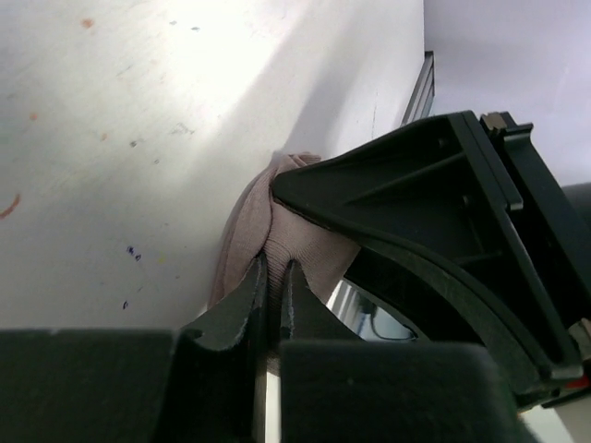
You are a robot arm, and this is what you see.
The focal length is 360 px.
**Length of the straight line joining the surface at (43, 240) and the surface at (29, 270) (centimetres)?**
0.8 cm

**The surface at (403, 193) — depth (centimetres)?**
14.2 cm

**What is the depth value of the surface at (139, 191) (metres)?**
0.110 m

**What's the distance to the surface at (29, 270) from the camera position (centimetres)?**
8.5 cm

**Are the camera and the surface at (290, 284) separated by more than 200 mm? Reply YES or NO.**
NO

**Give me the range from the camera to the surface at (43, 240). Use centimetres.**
8.7 cm

